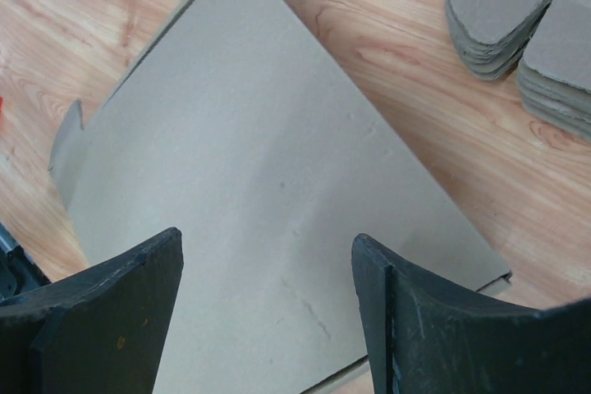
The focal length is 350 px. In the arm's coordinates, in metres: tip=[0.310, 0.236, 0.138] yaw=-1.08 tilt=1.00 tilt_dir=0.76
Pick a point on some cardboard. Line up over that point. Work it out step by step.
Cardboard: at (236, 148)
Going straight down, the gripper lands at: (311, 232)
Gap right in the image ≈ -0.050 m
Gap up in the image ≈ 0.054 m
Image right, in the arm's axes = (cos(yaw), sin(yaw)) = (cos(-1.08), sin(-1.08)) = (0.471, -0.882)
Image up, in the arm's axes = (-sin(yaw), cos(yaw)) = (0.882, 0.471)
Move = gap right * image right + gap up * image up = -0.050 * (0.471, -0.882) + 0.054 * (0.882, 0.471) = (0.024, 0.070) m
Goal = tip + move = (0.310, 0.236) + (0.024, 0.070) = (0.334, 0.306) m
Length of the move = sqrt(0.024^2 + 0.070^2) = 0.074 m
Lined up already (within 0.02 m)? 0.074 >= 0.02, so no
